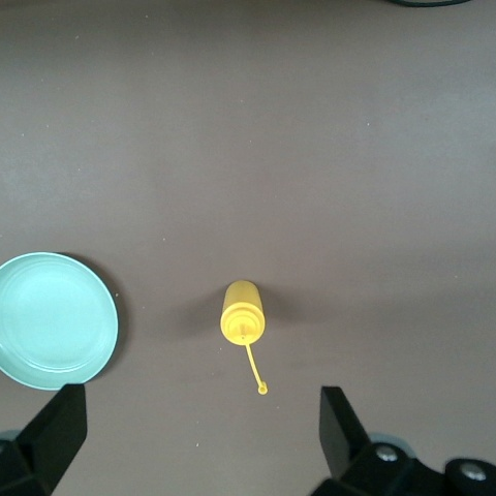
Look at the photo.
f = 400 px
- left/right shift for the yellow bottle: Right 0.024m.
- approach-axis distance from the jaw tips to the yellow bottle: 0.250m.
